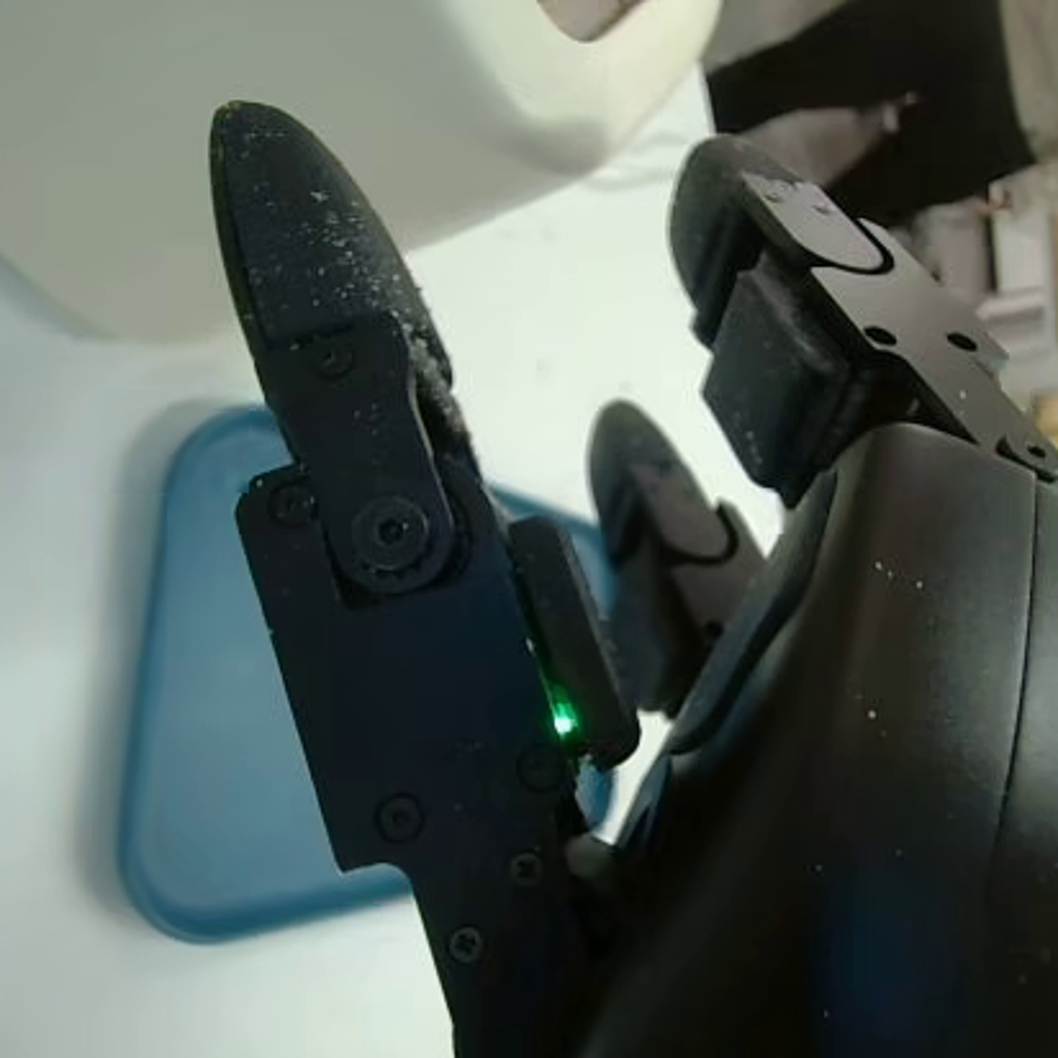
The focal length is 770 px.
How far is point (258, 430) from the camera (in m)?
0.243
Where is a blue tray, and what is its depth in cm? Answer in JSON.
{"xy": [224, 848], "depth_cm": 23.5}
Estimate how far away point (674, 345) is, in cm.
48.8
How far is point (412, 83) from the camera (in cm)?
12.2
